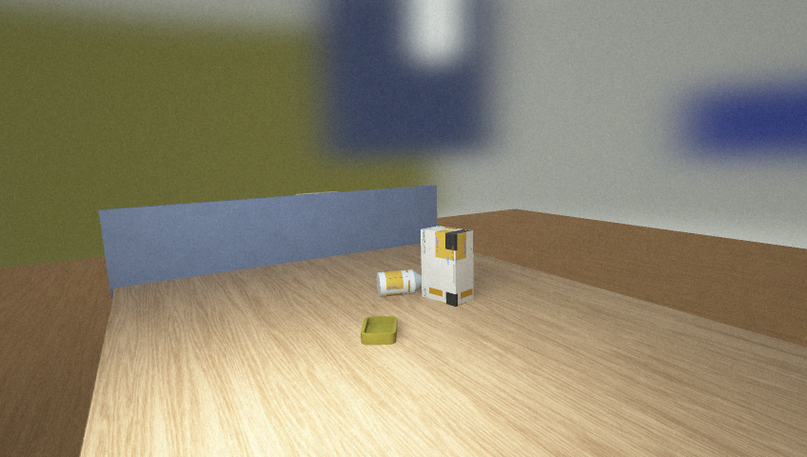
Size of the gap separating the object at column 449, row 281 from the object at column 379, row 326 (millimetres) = 173
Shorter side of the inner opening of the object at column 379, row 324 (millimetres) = 55
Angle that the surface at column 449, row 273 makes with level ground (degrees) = 90
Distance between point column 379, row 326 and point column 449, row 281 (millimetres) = 212
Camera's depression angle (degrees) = 10
